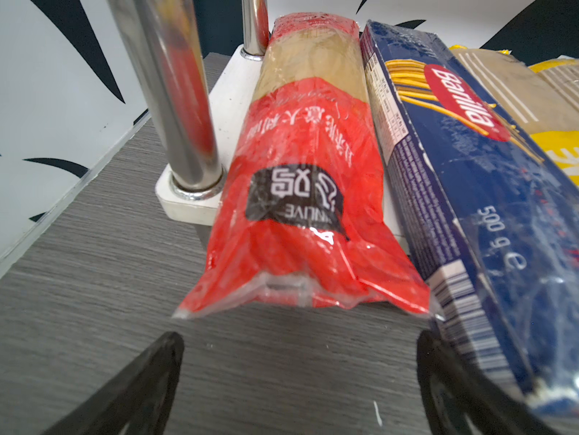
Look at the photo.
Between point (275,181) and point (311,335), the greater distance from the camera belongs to point (311,335).
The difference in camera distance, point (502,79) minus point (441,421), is 3.9 inches.
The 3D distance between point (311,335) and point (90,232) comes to 6.8 inches.
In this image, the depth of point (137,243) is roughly 7.1 inches.
